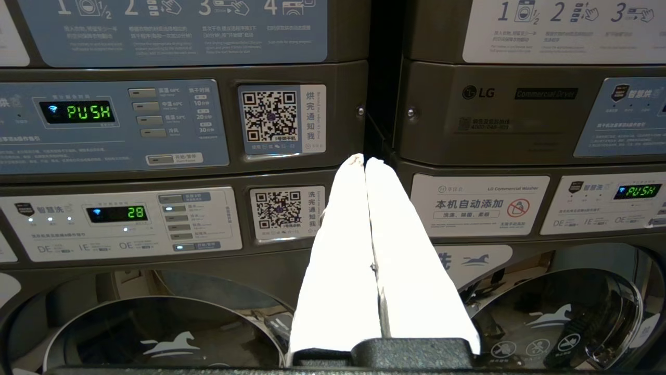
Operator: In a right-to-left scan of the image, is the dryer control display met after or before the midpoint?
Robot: after
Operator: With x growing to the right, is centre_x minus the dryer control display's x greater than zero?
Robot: yes
